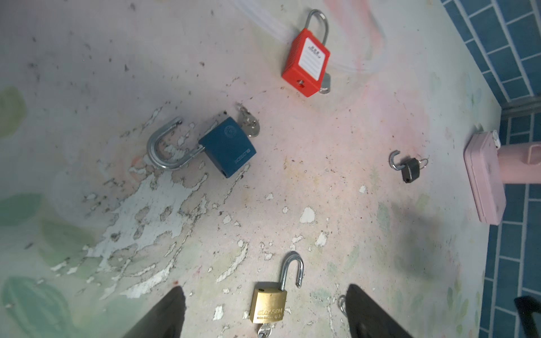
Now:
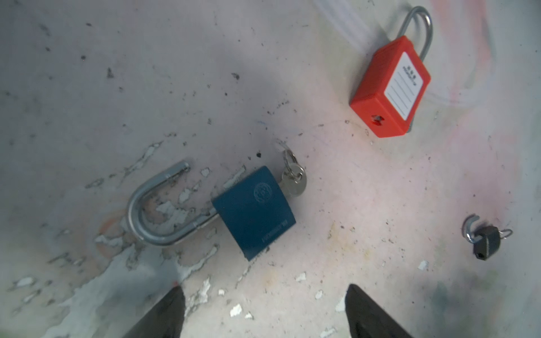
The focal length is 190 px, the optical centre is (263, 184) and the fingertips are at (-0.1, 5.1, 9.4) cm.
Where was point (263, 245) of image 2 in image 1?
[236, 166]
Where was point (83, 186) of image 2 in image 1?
[118, 136]
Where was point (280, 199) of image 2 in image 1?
[242, 135]
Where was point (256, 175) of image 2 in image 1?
[224, 122]
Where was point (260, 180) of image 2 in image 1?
[228, 124]
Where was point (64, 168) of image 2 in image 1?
[106, 125]
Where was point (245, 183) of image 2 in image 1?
[218, 127]
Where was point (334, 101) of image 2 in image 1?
[270, 75]
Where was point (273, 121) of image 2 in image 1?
[231, 91]
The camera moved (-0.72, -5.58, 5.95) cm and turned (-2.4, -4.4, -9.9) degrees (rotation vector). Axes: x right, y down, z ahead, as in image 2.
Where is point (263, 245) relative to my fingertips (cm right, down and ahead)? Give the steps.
Same point in image 1: (236, 166)
Lens distortion: small
With the camera's turn undone = (236, 166) rotated by (2.4, 4.4, 9.9) degrees = (255, 155)
Shift in y = 155 - 245 = -90 px
Pixels from centre = 155 - 184 = -29 px
Depth = (focal length * move down - pixels from centre * move ahead) / shift = (190 * (-5.58) - (-29) * 5.95) / (-90) = (-1060.2 - (-172.55)) / (-90) = -887.65 / (-90) = 9.9 cm
Right of the camera ~ 0.0 cm
Down from the camera ~ 3.0 cm
Offset = (right, down, depth) - fingertips = (0.0, 3.0, 9.9) - (-0.1, 5.1, 9.4) = (0.1, -2.1, 0.5) cm
Would the fingertips close on that exact spot? maybe
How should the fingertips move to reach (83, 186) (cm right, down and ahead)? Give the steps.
Same point in image 1: (118, 136)
Lens distortion: small
With the camera's turn undone = (118, 136) rotated by (2.4, 4.4, 9.9) degrees = (148, 108)
Shift in y = 108 - 186 = -78 px
Pixels from centre = 108 - 184 = -76 px
Depth = (focal length * move down - pixels from centre * move ahead) / shift = (190 * (-5.58) - (-76) * 5.95) / (-78) = (-1060.2 - (-452.2)) / (-78) = -608 / (-78) = 7.8 cm
Right of the camera = (x - centre x) * depth / focal length = (83 - 263) * 7.8 / 190 = -7.4 cm
Down from the camera = (y - centre y) * depth / focal length = (186 - 184) * 7.8 / 190 = 0.1 cm
Offset = (right, down, depth) - fingertips = (-7.4, 0.1, 7.8) - (-0.1, 5.1, 9.4) = (-7.3, -5.0, -1.6) cm
Would the fingertips close on that exact spot? no
